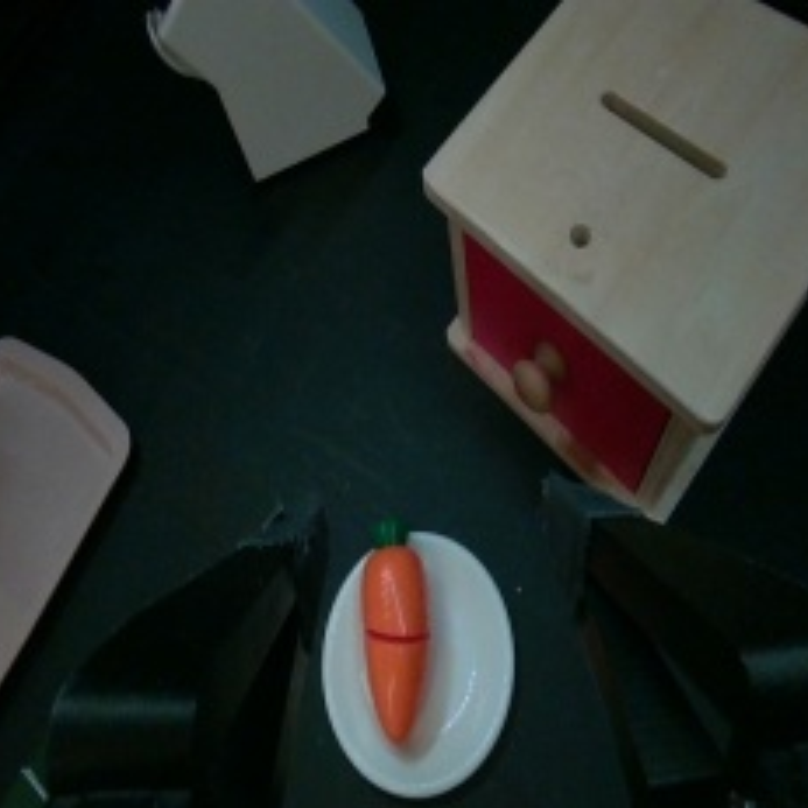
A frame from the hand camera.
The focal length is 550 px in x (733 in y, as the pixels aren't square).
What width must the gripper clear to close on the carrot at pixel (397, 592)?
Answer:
3.2 cm, roughly.
